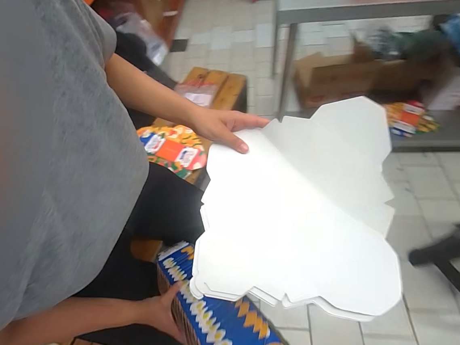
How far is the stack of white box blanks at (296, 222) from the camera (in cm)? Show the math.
Endpoints: (358, 97), (358, 321)
Real size ~ 29.7 cm
Apparent size = 321 - 97 = 224 px
Focal length ~ 230 px
Distance = focal length * real size / apparent size = 230 * 29.7 / 224 = 30.5 cm
